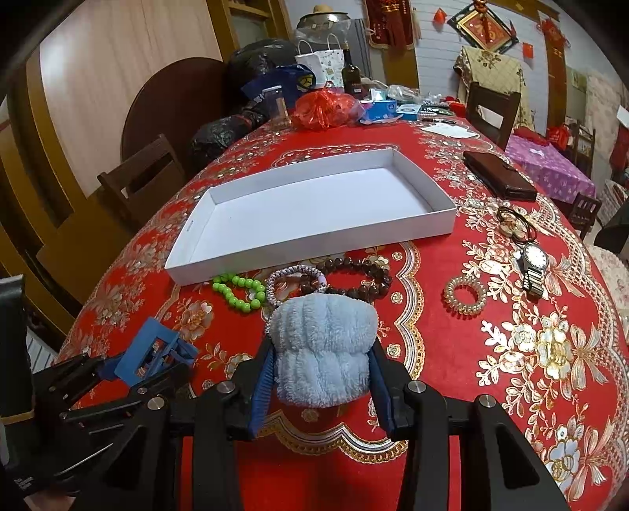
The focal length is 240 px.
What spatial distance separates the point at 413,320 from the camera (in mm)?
184

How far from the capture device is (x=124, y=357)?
0.14m

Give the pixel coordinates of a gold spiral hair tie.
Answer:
(465, 295)

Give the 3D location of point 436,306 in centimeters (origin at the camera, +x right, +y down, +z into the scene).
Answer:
(10.2, 2.3, 18.8)

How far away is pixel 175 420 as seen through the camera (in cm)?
6.1

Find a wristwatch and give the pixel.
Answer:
(534, 267)

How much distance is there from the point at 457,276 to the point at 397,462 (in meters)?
0.17

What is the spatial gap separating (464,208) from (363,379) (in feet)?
0.93

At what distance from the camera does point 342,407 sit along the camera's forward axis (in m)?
0.15

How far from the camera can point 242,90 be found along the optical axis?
2.386 ft

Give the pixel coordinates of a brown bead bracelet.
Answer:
(356,275)

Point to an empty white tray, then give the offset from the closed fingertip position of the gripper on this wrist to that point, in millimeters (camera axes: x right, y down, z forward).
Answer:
[310,247], offset (-7, -68, 112)

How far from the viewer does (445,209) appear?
24.2cm

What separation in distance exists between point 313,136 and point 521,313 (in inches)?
26.25

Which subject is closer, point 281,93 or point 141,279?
point 141,279

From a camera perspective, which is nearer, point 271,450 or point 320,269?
point 271,450

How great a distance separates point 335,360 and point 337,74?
1232 mm

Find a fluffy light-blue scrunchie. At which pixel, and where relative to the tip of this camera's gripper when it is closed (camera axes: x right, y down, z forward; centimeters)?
[322,349], offset (0.2, -0.6, -2.6)

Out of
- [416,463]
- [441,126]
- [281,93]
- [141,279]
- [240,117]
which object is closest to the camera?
[416,463]

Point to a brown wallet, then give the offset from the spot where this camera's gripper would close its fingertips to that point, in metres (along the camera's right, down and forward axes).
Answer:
[499,176], offset (0.297, -0.204, 0.155)

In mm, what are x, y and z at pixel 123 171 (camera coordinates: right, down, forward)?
(-713, -397, 617)

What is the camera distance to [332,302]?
0.11 metres

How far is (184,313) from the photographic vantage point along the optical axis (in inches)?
9.37
